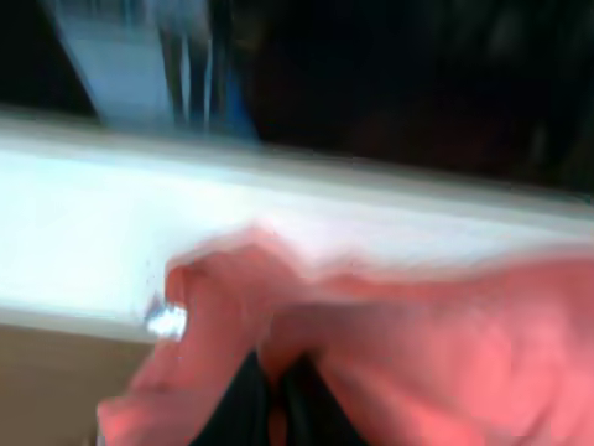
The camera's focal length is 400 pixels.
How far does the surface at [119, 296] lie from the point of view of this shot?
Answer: 68.0 centimeters
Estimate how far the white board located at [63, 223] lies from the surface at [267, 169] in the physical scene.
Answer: 32.2 centimeters
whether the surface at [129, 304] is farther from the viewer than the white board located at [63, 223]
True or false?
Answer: true
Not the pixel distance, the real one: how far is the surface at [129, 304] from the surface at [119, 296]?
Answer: 2.2 centimeters
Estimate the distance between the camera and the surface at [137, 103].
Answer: 51.7 centimeters
